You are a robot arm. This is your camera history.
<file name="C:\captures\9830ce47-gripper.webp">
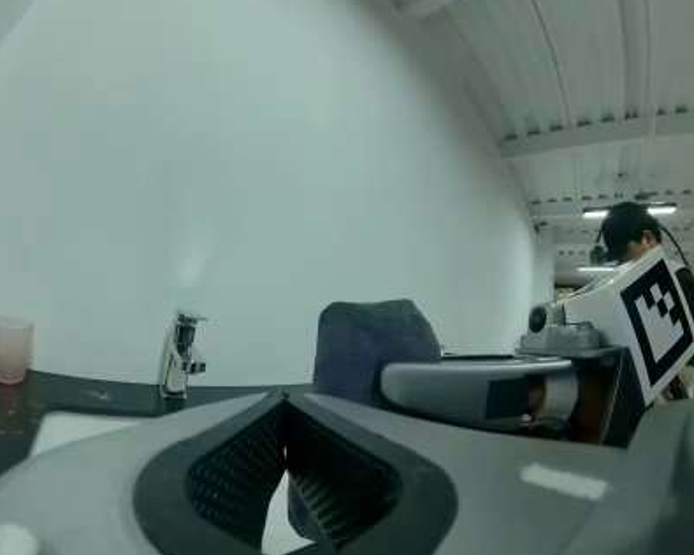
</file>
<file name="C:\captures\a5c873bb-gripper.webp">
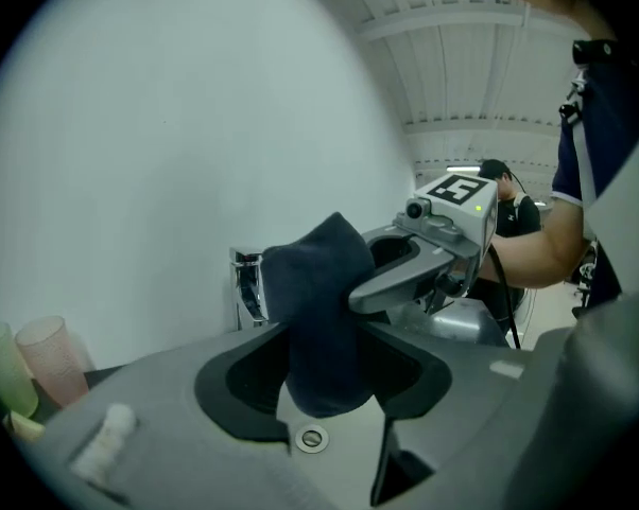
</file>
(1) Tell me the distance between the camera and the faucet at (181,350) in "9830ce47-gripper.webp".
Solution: 16.1 in.
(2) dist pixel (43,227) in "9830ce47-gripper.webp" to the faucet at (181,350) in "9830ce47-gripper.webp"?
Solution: 13.5 in.
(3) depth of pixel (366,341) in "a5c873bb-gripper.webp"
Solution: 3.2 in.
